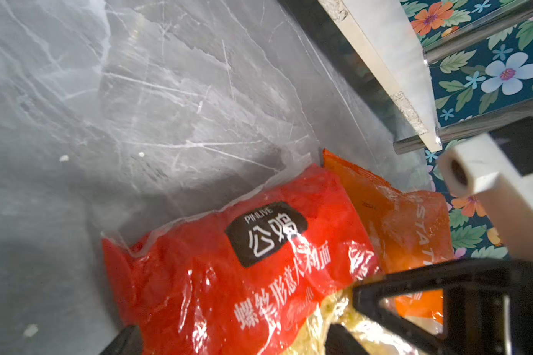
> You're trying to reach the orange bag at pixel x=406, y=221. Move left or right? Answer in a sentence.
Aligning the TCP with the orange bag at pixel x=406, y=221 requires a shift to the right.
> In a straight line, how far is the red pasta bag at pixel x=222, y=283 from the fingertips? No need to be exact. Answer in a sentence.
The straight-line distance between the gripper tips and the red pasta bag at pixel x=222, y=283 is 39 millimetres.
> Tell me the distance from the viewpoint to the orange bag at pixel x=406, y=221. No need to be exact. Answer in a sentence.
The orange bag at pixel x=406, y=221 sits 269 millimetres from the camera.
